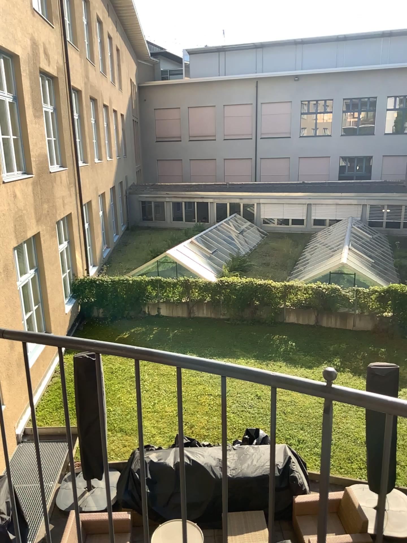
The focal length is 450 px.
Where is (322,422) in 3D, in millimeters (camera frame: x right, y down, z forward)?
(267, 344, 1020)

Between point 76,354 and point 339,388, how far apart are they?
2.40 feet

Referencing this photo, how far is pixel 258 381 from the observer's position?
1.06 meters

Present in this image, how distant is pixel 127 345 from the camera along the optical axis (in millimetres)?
1279

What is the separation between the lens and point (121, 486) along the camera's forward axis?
1.33 meters

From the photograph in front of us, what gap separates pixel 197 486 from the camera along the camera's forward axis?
4.02 feet

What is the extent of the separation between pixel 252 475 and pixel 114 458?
1.43 feet

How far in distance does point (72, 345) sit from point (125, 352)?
174 mm

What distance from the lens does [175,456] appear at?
4.10 ft

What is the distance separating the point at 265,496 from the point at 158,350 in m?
0.46

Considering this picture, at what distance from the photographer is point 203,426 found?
1218 millimetres

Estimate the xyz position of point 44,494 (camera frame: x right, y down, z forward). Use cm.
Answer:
(-51, 72, 144)

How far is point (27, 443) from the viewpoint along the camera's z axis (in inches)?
58.3

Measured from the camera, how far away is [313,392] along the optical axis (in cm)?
102

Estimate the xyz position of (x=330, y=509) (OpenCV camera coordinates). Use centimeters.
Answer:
(30, 56, 106)

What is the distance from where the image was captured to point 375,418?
0.94 m
